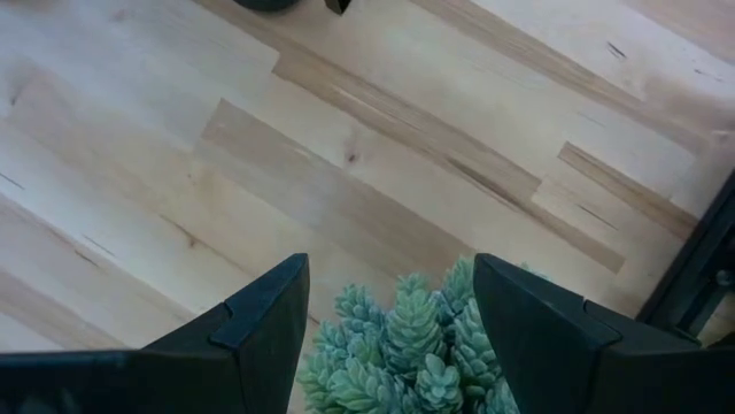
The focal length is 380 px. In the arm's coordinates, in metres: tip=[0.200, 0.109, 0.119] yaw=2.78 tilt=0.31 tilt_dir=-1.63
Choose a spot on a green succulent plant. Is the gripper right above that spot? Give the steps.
Green succulent plant: pixel (403, 346)
Spot straight below the gripper: (402, 221)
Offset right in the picture ≈ 0.001 m
Offset up in the picture ≈ -0.035 m
Picture right, in the arm's axes = (cos(yaw), sin(yaw)) = (cos(2.78), sin(2.78)) = (-0.935, 0.354)
Picture up, in the arm's axes = (-sin(yaw), cos(yaw)) = (-0.354, -0.935)
Move = offset right × picture right + offset up × picture up = 0.001 × (-0.935, 0.354) + (-0.035) × (-0.354, -0.935) = (0.011, 0.033) m
New position = tip + move = (0.200, 0.109) + (0.011, 0.033) = (0.211, 0.142) m
Distance to move = √(0.011² + 0.033²) = 0.035 m
Lined up (within 0.02 m)? 0.035 ≥ 0.02, so no
